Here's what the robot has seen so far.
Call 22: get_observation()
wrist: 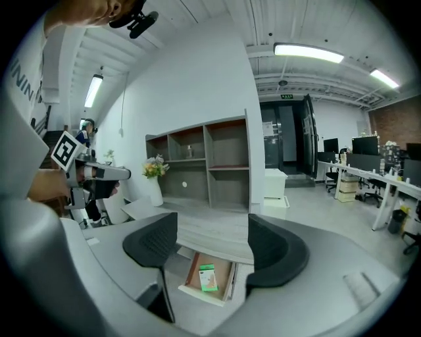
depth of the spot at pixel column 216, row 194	0.722m.
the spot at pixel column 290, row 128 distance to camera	2.517m.
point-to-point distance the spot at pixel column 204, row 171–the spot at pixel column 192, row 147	0.211m.
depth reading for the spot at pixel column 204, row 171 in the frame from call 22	0.762m.
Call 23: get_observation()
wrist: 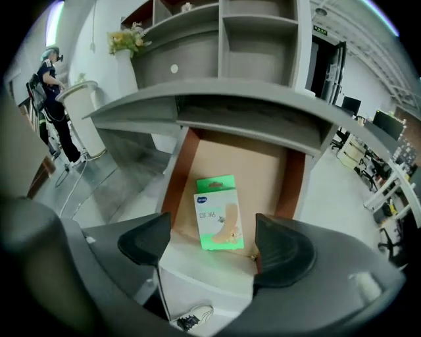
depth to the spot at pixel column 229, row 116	0.128m.
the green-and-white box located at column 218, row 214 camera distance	0.152m.
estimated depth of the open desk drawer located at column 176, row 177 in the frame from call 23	0.164m.
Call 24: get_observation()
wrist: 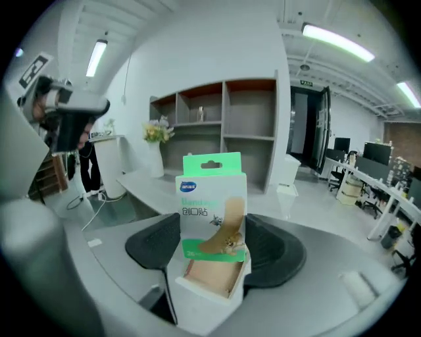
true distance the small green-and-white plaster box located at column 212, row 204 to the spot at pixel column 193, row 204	0.018m.
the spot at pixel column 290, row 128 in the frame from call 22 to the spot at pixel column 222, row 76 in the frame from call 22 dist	3.099m.
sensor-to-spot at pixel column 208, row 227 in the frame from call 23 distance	0.151m.
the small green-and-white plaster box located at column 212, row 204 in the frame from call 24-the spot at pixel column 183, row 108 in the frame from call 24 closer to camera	The small green-and-white plaster box located at column 212, row 204 in the frame from call 24.
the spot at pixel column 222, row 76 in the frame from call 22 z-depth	0.590m.
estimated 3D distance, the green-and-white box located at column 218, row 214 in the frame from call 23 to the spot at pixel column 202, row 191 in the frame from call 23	0.057m.
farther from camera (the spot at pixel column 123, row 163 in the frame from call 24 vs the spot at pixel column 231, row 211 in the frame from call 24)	The spot at pixel column 123, row 163 in the frame from call 24.
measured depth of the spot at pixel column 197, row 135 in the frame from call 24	0.687m.
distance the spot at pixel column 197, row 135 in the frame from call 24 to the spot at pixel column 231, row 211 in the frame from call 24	0.671m.
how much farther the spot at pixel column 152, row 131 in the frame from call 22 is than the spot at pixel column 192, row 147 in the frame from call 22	0.162m.
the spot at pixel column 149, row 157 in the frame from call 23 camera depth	0.707m.
